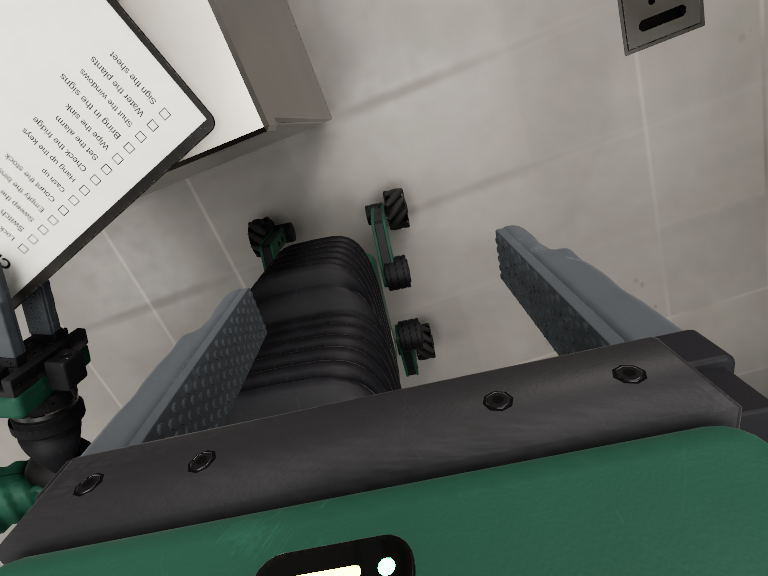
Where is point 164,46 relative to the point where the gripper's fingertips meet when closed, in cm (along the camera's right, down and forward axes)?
(-18.0, -20.0, 16.3)

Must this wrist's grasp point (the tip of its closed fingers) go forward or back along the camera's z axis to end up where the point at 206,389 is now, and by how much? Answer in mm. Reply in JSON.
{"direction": "back", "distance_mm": 54}

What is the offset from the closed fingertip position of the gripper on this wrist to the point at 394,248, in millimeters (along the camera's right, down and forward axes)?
(37, -125, 1164)

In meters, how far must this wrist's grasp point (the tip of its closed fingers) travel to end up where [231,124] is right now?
0.269

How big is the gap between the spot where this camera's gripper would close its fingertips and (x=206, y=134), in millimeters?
277

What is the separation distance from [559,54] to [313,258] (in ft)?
2.988

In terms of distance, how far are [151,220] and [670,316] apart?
1.754m

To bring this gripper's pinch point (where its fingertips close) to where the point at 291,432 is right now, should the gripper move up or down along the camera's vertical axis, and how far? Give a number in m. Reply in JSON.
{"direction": "down", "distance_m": 0.027}

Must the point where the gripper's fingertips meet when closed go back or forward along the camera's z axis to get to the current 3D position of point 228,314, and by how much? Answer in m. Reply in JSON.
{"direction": "back", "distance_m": 0.025}

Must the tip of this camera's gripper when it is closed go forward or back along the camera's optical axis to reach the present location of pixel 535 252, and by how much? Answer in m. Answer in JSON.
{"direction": "back", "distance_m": 0.043}

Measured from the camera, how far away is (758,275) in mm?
1393

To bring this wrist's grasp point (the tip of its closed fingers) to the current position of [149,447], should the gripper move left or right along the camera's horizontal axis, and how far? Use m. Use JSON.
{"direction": "left", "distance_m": 0.040}

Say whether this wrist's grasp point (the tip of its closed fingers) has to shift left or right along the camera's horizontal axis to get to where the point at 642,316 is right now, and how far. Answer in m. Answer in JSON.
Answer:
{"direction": "right", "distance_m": 0.063}

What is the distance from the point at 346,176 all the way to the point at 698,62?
1.031m

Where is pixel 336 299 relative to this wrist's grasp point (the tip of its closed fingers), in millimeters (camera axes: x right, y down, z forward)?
(-84, 23, 580)

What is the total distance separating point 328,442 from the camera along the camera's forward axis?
0.068 metres

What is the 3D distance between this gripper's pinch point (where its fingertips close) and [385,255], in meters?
0.912

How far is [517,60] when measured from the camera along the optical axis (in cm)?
115.2

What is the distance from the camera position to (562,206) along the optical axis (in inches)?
51.28

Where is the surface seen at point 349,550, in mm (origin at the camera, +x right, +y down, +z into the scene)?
(-4, 30, 48)
